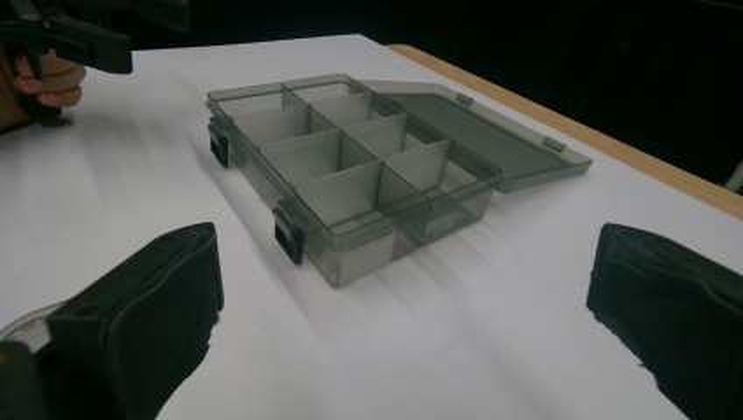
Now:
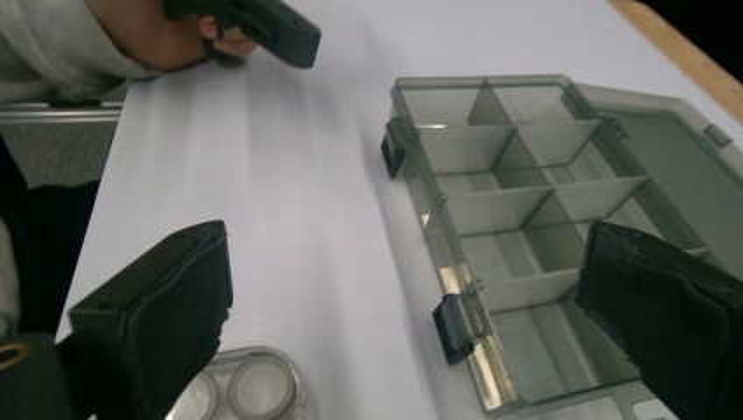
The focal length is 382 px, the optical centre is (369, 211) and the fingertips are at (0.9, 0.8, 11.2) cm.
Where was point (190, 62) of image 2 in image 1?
[7, 126]
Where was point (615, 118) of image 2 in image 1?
[395, 99]
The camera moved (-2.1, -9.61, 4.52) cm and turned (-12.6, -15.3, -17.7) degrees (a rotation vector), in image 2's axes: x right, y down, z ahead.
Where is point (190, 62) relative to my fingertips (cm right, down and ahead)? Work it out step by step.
Match in image 1: (7, 126)
Lens distortion: small
Without the rotation = (7, 126) rotated by (12.6, 15.3, 17.7) degrees = (188, -29)
Shift in y = -29 - 62 = -91 px
Pixels from centre = -29 - 211 = -240 px
Depth = (focal length * move down - pixels from centre * move ahead) / shift = (382 * (-9.61) - (-240) * 4.52) / (-91) = (-3671.02 - (-1084.8)) / (-91) = -2586.22 / (-91) = 28.4 cm
Right of the camera ~ -13.6 cm
Down from the camera ~ -11.3 cm
From the fingertips = (right, down, depth) - fingertips = (-13.6, -11.3, 28.4) - (0.9, 0.8, 11.2) = (-14.5, -12.1, 17.2) cm
Between the fingers? no
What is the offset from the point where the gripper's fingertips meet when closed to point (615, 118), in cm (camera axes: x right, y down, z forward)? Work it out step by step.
Match in image 1: (395, 99)
Lens distortion: small
Without the rotation = (395, 99) rotated by (12.6, 15.3, 17.7) degrees = (563, 22)
Shift in y = 22 - 118 = -96 px
Pixels from centre = 22 - 211 = -189 px
Depth = (focal length * move down - pixels from centre * move ahead) / shift = (382 * (-9.61) - (-189) * 4.52) / (-96) = (-3671.02 - (-854.28)) / (-96) = -2816.74 / (-96) = 29.3 cm
Right of the camera ~ 19.1 cm
Down from the camera ~ -7.3 cm
From the fingertips = (right, down, depth) - fingertips = (19.1, -7.3, 29.3) - (0.9, 0.8, 11.2) = (18.2, -8.1, 18.1) cm
Between the fingers? no
